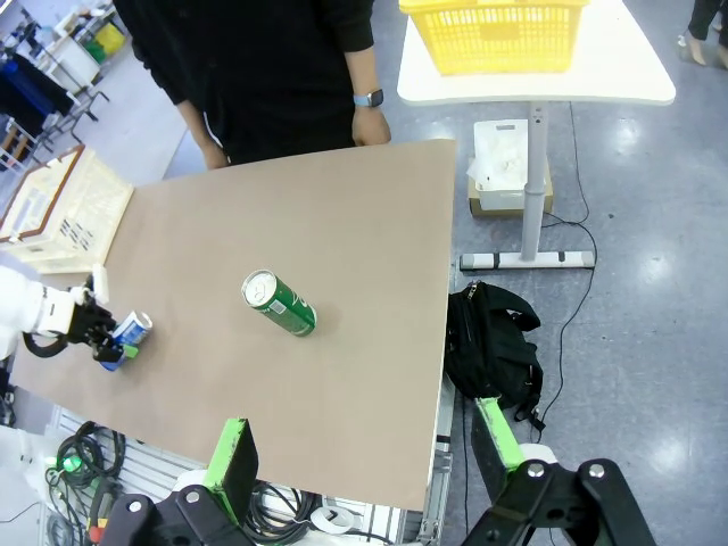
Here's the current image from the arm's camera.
Would you mind estimating how wide the green can is?
0.050 metres

Could you tell me how far apart the green can at [280, 305] and the black bag at [490, 347] really are?
0.694 metres

Is the green can nearer to the camera than the black bag, or the other way round?
the green can

